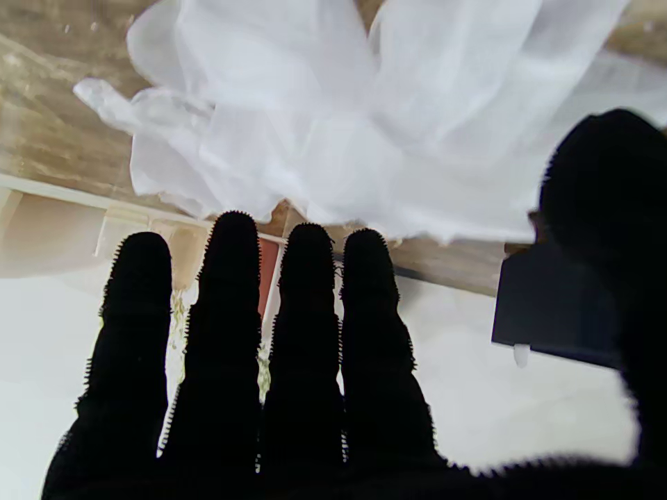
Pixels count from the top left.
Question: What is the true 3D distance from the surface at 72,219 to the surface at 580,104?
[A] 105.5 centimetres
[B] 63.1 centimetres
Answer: [B]

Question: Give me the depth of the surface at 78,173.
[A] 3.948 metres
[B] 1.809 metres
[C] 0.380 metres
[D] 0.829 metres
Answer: [C]

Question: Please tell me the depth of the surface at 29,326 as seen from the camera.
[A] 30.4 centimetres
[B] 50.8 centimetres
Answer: [B]

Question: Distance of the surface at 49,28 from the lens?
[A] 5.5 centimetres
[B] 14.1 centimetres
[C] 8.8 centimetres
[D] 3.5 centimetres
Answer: [B]

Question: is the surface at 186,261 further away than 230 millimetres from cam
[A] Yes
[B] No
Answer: [A]

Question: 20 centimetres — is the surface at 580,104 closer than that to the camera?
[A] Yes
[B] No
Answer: [A]

